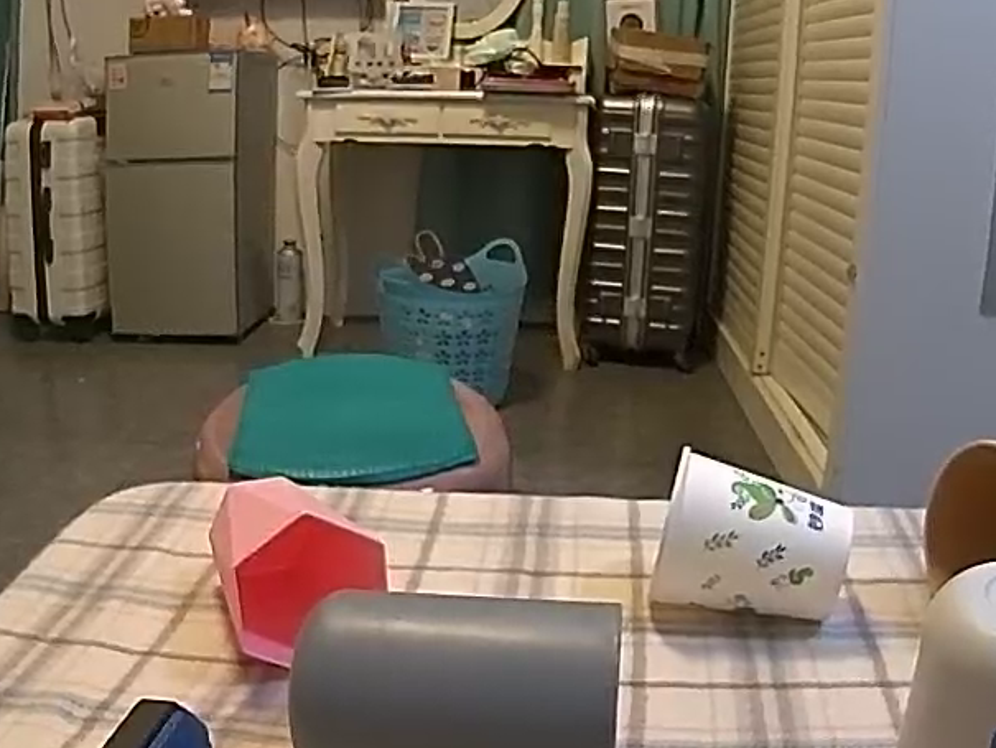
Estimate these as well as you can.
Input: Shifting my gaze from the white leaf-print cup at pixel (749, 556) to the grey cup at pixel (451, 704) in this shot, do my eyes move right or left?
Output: left
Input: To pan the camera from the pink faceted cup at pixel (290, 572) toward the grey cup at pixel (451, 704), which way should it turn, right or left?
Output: right
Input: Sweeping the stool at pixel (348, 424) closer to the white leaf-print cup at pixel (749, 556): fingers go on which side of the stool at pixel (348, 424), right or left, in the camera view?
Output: left
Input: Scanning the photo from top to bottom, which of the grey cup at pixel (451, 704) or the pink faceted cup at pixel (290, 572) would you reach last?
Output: the grey cup
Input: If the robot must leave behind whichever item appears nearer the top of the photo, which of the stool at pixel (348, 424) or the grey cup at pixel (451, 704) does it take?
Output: the grey cup
